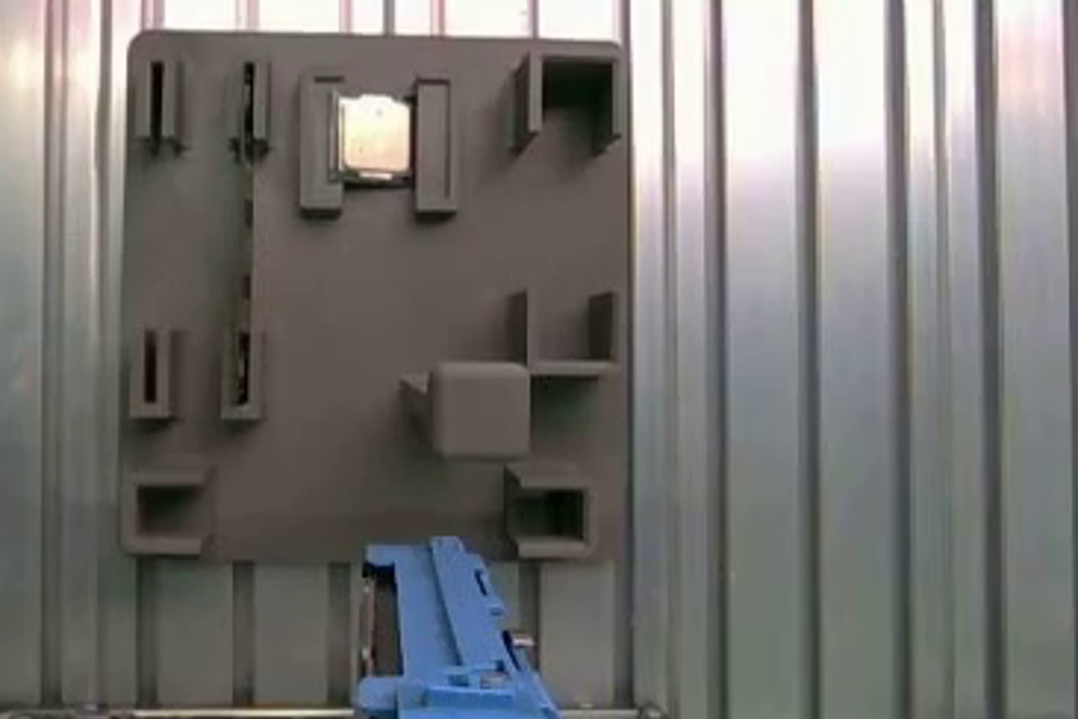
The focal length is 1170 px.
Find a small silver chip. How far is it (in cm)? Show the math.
Position in the image: (375, 122)
Edges: (374, 95), (374, 181)
Size in pixels = 181 − 95 = 86 px
True size ≈ 3.5 cm
Distance from the camera = focal length × true size / size in pixels = 1170 × 3.5 / 86 = 47.6 cm
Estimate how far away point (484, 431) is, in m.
0.342
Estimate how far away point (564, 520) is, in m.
0.458
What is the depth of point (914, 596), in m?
0.492
